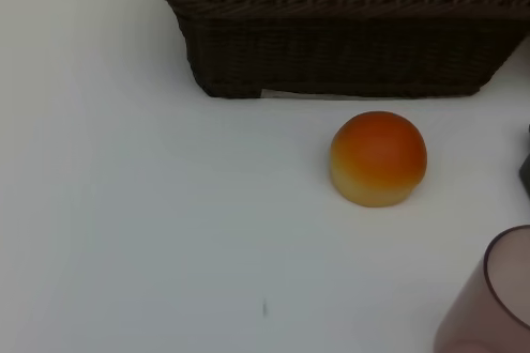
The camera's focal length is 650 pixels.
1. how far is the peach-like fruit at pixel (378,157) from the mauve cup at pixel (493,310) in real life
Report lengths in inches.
Approx. 6.3in
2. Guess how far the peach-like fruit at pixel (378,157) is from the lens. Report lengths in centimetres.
Approx. 44.0cm
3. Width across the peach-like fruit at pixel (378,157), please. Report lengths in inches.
Approx. 2.5in
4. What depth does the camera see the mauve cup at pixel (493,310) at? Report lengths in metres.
Approx. 0.308m
